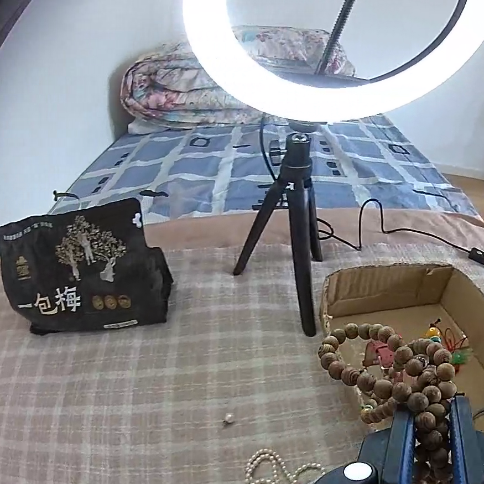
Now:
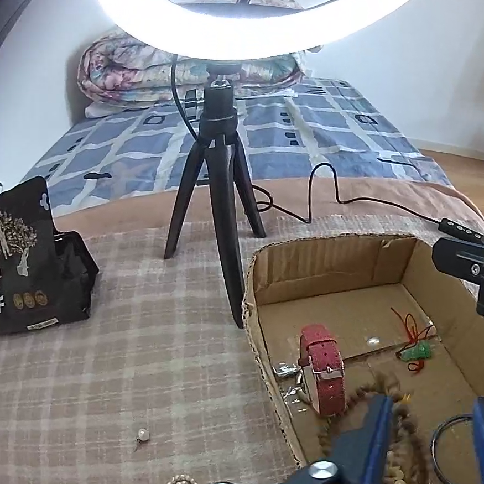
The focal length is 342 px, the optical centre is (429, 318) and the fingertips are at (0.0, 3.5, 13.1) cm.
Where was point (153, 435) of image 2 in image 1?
[238, 417]
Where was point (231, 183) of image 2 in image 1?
[307, 219]
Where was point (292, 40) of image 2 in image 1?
[360, 107]
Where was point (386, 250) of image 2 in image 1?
[429, 276]
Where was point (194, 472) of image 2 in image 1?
[275, 446]
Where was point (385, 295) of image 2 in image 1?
[427, 313]
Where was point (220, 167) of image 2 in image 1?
[298, 206]
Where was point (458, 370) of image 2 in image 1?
out of view
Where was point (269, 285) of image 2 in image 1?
[335, 302]
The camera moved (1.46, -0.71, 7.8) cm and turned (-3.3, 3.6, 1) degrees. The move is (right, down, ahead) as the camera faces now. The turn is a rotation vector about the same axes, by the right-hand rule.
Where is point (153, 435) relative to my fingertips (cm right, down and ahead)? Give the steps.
Match in image 1: (238, 417)
Lens distortion: too large to triangulate
Depth by eye ≈ 17.3 cm
Right of the camera ≈ -19.7 cm
Down from the camera ≈ 8.3 cm
From the fingertips = (right, down, depth) − fingertips = (-19.7, 8.3, 17.3) − (0.0, 3.5, 13.1) = (-19.7, 4.8, 4.2) cm
Would the fingertips close on that exact spot? no
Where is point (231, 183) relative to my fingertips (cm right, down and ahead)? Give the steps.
Match in image 1: (307, 219)
Lens distortion: too large to triangulate
Depth by eye ≈ 22.2 cm
Right of the camera ≈ -15.7 cm
Down from the camera ≈ -10.7 cm
From the fingertips = (right, down, depth) − fingertips = (-15.7, -10.7, 22.2) − (0.0, 3.5, 13.1) = (-15.7, -14.2, 9.1) cm
Would the fingertips close on that exact spot? no
